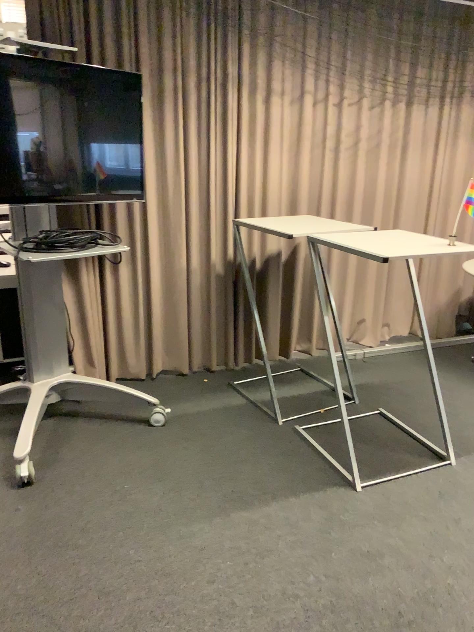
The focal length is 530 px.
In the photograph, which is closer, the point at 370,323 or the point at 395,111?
the point at 395,111

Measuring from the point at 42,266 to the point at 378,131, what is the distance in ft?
8.00

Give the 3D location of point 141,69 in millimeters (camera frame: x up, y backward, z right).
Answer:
(1352, -2961, -537)

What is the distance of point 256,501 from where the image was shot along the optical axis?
2.33 meters

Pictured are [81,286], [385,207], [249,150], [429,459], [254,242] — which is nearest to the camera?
[429,459]

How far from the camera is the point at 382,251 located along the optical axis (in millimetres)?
2330

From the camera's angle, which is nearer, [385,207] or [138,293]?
[138,293]

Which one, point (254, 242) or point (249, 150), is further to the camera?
point (254, 242)

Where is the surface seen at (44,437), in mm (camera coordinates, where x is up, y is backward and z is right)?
(-681, -2799, -1020)

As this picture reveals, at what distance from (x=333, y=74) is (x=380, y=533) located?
2.75 m

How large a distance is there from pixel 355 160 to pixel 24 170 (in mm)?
2221

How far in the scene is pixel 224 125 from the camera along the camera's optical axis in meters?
3.25

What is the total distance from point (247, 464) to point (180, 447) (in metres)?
0.38

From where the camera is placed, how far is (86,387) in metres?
2.99

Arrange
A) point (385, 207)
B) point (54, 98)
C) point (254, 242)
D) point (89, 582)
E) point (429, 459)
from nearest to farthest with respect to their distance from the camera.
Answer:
point (89, 582) → point (54, 98) → point (429, 459) → point (254, 242) → point (385, 207)

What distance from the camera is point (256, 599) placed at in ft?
6.00

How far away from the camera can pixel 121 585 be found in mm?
1874

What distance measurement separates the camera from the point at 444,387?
3.49 metres

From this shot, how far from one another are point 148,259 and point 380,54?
2054mm

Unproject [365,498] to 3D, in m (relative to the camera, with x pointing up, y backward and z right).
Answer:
(-0.85, -2.36, 0.58)

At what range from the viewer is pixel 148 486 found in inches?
95.4

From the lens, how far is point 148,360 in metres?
3.50

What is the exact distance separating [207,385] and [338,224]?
1412 mm
